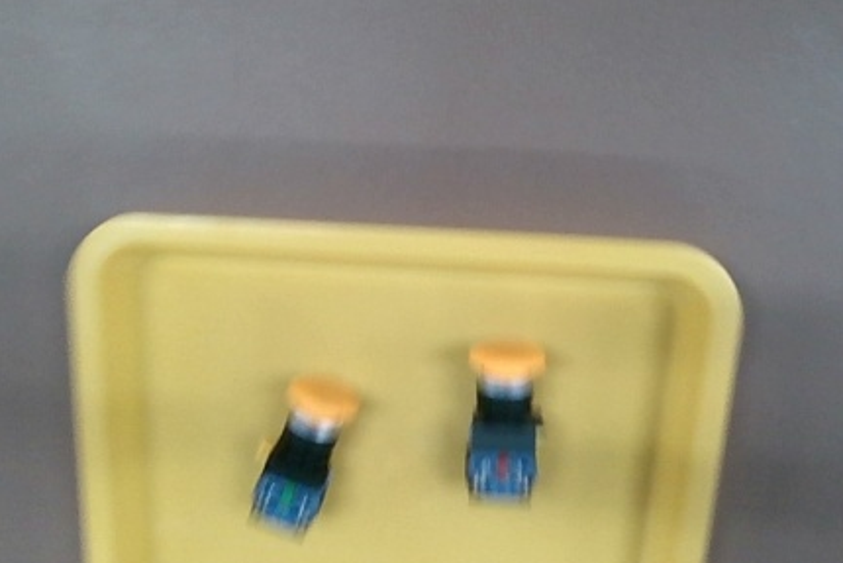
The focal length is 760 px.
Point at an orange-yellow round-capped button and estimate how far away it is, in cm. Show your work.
Location: (320, 399)
Edge pixels: (289, 392), (358, 406)
Apparent size = sqrt((358 - 289)**2 + (406 - 392)**2) = 70 px
True size ~ 3.8 cm
Distance = focal length * true size / apparent size = 760 * 3.8 / 70 = 41.3 cm
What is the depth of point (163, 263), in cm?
39.9
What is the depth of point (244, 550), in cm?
43.8
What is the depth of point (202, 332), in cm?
40.8
